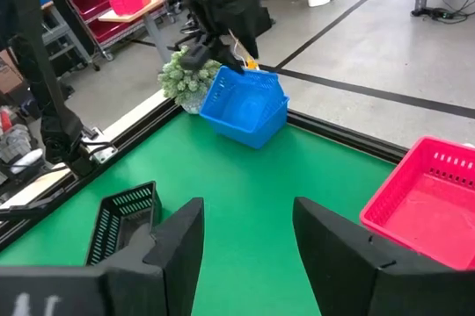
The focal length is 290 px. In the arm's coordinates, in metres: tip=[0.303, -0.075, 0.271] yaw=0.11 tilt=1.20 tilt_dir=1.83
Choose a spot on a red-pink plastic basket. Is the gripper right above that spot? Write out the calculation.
Red-pink plastic basket: at (434, 207)
Spot straight below the gripper: below the image
Offset right in the image ≈ 0.163 m
Offset up in the image ≈ 0.150 m
Image right, in the arm's axes = (cos(yaw), sin(yaw)) = (cos(0.11), sin(0.11)) = (0.994, 0.110)
Image up, in the arm's axes = (-sin(yaw), cos(yaw)) = (-0.110, 0.994)
Move = offset right · image right + offset up · image up = 0.163 · (0.994, 0.110) + 0.150 · (-0.110, 0.994) = (0.146, 0.167) m
New position = tip + move = (0.303, -0.075) + (0.146, 0.167) = (0.449, 0.092) m
Distance to move = √(0.146² + 0.167²) = 0.222 m
Lined up (within 0.02 m)? 0.222 ≥ 0.02, so no
